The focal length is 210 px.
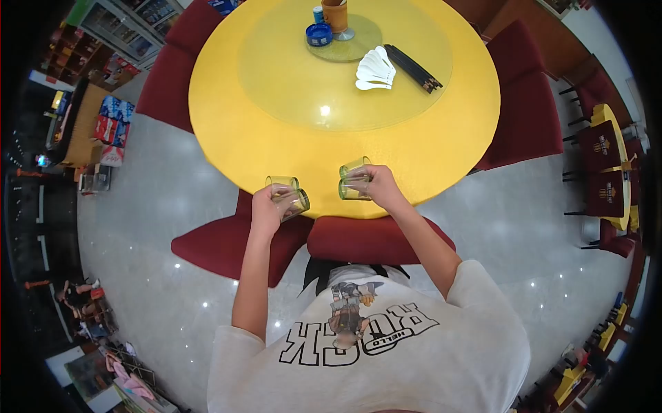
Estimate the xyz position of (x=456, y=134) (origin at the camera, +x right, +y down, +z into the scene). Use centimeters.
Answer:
(46.4, -25.9, 66.8)

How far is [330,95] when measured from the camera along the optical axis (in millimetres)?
712

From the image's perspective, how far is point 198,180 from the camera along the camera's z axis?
5.372 feet

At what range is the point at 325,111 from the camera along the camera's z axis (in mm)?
710

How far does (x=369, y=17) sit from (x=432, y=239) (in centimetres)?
99.1

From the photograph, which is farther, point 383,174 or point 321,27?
point 321,27

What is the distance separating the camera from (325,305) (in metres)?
0.384

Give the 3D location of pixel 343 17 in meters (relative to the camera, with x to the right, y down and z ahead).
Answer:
(0.044, -0.761, 0.621)

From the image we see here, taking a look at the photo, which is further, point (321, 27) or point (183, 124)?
point (183, 124)

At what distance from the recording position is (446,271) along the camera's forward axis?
36.4 centimetres

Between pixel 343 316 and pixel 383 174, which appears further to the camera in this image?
pixel 383 174

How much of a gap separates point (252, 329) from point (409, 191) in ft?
2.043

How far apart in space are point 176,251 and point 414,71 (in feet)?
3.557

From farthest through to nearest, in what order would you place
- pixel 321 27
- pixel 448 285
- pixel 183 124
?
pixel 183 124
pixel 321 27
pixel 448 285

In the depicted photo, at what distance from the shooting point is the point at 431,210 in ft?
4.910

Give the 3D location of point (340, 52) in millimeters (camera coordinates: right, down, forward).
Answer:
(32, -609, 703)

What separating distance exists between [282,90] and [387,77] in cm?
39.9

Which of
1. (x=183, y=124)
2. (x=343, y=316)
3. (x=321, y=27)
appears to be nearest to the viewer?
(x=343, y=316)

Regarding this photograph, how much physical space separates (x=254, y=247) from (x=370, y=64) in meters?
0.726

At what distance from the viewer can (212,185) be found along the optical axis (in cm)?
164.2

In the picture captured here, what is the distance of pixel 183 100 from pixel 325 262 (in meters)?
1.005

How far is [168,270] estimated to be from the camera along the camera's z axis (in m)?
1.653

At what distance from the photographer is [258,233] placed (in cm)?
38.3
